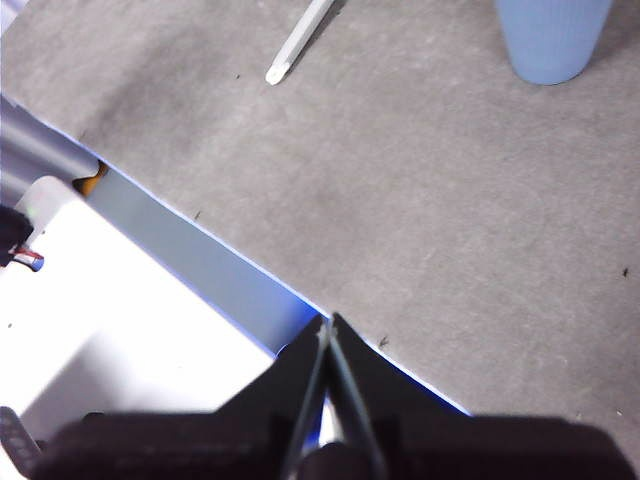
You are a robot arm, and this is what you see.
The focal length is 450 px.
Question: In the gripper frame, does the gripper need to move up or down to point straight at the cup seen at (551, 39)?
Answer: up

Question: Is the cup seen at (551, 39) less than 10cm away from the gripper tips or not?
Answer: no

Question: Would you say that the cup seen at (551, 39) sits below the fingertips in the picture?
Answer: no

